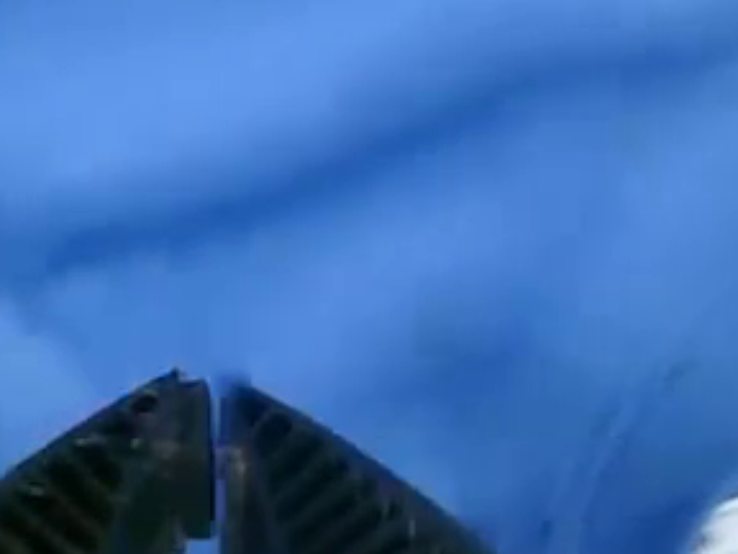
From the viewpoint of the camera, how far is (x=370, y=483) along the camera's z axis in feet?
0.376

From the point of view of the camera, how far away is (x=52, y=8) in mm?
155

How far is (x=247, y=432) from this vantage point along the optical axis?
0.126 meters

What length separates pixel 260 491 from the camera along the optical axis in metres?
0.116

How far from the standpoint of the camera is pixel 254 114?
16.1 centimetres

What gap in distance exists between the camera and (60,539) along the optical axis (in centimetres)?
10.2

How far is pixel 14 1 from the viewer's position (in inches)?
6.06
